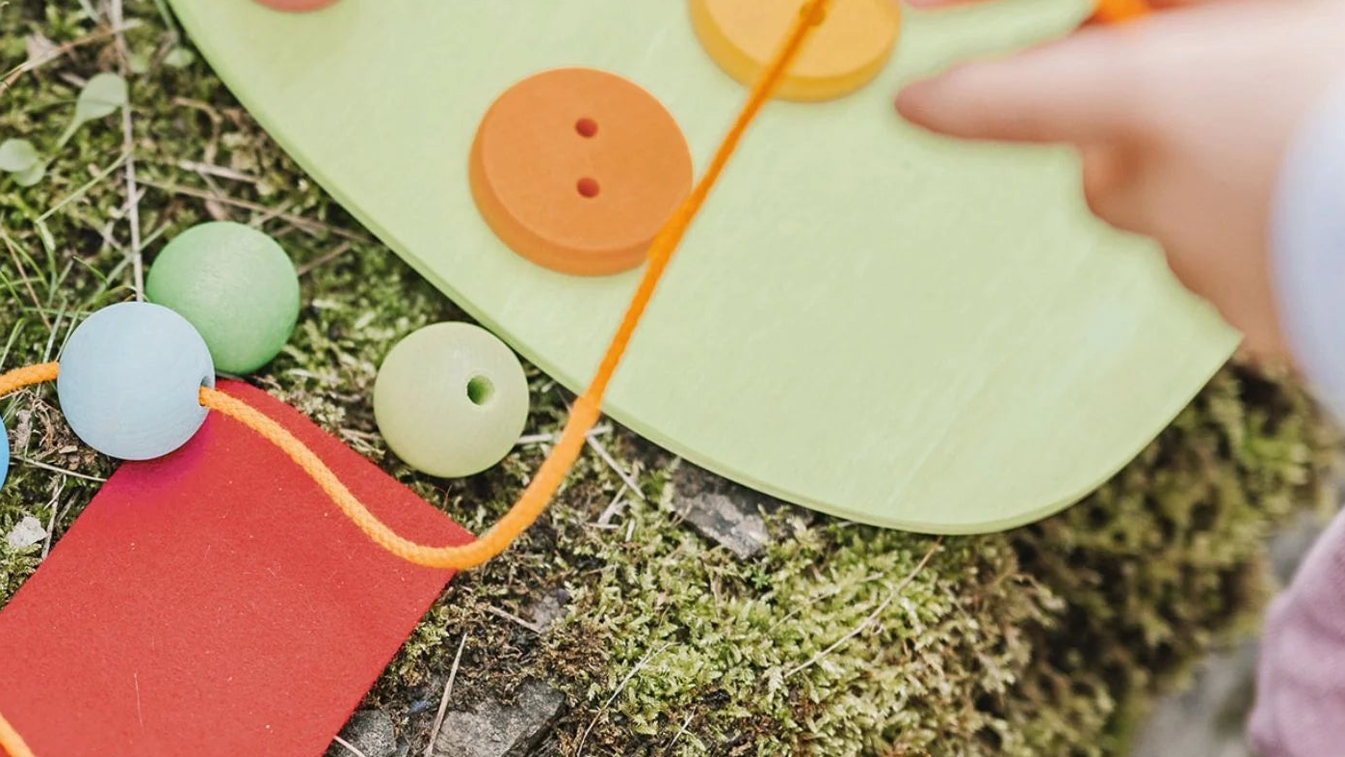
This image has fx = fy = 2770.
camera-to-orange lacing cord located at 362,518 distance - 49.5 cm
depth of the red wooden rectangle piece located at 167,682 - 49.8 cm
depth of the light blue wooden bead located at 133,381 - 49.6 cm
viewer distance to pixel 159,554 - 50.9 cm
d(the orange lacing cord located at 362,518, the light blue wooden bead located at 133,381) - 4.8 cm
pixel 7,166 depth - 54.4 cm
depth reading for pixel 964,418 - 55.1 cm
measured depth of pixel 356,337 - 54.1 cm
